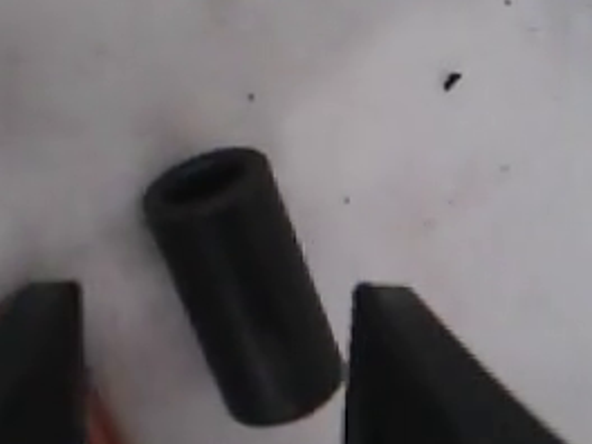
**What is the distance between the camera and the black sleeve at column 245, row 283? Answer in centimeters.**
14.2 cm.

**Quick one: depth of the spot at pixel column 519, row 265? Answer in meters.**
0.189 m.

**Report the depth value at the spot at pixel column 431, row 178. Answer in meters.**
0.175 m.

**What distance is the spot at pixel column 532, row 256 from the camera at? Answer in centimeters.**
19.1 cm.

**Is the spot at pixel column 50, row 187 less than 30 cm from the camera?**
Yes.

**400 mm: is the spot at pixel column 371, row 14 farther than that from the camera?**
No.

